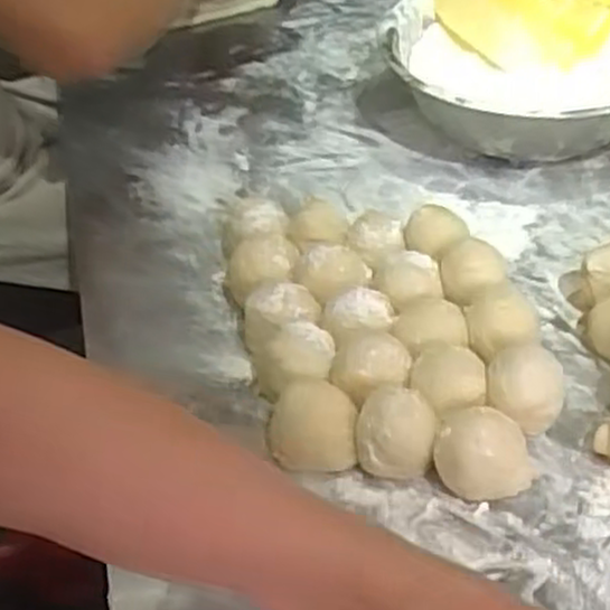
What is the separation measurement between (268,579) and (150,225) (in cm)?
47.4

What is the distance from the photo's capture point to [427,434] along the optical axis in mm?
530

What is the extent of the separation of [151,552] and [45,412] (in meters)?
0.078

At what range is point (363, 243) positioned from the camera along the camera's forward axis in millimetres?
662

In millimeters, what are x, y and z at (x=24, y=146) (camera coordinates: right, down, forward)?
(-339, -187, 1074)

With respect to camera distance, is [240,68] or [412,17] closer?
[412,17]

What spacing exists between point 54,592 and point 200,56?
0.810 meters

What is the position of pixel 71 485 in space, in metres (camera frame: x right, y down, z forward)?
(-0.104, 0.080, 0.374)

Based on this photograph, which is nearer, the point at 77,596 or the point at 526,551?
the point at 526,551

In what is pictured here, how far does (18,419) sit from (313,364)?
0.240 meters

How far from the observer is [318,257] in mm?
641

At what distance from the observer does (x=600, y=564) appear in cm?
48.6

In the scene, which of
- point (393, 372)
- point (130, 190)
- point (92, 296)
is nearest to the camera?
point (393, 372)

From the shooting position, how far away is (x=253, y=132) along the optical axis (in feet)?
2.895

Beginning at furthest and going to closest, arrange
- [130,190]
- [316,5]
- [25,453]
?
[316,5], [130,190], [25,453]

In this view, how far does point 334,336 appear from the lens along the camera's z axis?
59.1 cm

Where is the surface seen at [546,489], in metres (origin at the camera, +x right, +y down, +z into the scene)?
(0.153, 0.117, 0.528)

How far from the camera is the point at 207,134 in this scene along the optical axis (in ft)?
2.896

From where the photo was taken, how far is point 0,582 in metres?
1.272

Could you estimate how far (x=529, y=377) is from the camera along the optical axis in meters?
0.531

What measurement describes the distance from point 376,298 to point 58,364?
26.7cm

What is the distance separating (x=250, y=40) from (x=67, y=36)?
12.11 inches

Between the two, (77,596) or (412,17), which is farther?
(77,596)
